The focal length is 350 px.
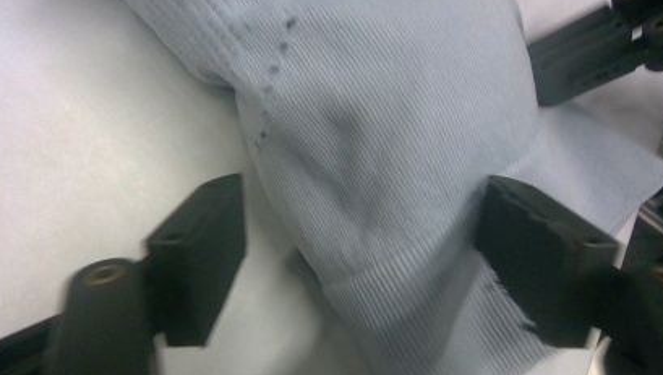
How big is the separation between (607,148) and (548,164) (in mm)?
77

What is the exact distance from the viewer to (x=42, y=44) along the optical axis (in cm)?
15.5

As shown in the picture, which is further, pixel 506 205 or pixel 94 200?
pixel 94 200

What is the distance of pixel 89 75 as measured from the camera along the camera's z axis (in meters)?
0.152

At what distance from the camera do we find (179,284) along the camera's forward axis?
65 mm

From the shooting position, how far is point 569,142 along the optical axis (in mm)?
170

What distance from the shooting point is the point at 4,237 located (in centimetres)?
11.6

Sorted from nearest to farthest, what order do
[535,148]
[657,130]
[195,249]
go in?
[195,249], [535,148], [657,130]

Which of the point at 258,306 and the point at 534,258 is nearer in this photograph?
the point at 534,258

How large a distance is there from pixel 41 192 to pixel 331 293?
11.1cm

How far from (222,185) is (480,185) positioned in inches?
2.79

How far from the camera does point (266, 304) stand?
0.400 ft

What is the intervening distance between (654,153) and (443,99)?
182 millimetres

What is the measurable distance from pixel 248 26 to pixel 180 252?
0.075 meters

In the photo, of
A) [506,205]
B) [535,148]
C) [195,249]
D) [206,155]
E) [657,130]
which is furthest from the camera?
[657,130]

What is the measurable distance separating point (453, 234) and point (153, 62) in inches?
5.95

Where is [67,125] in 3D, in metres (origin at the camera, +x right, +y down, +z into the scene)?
(-0.105, -0.025, 0.139)

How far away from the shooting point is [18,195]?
0.123 metres

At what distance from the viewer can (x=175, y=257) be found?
0.064m

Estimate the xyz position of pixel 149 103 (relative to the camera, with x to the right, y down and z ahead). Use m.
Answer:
(-0.078, -0.036, 0.151)

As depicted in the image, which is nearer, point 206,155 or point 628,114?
point 206,155

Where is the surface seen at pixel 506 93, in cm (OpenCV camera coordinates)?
(5.9, -3.2, 11.9)

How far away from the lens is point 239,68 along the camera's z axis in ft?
0.360
